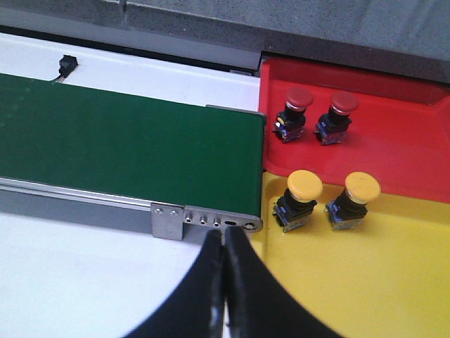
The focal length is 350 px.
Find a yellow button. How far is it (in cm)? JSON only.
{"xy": [305, 186], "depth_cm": 36.1}
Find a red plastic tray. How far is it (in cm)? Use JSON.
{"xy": [396, 141], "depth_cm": 53.0}
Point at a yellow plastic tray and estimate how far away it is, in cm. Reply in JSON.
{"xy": [374, 279], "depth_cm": 38.3}
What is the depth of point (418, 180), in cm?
48.2
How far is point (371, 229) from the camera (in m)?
0.425
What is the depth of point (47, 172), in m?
0.349
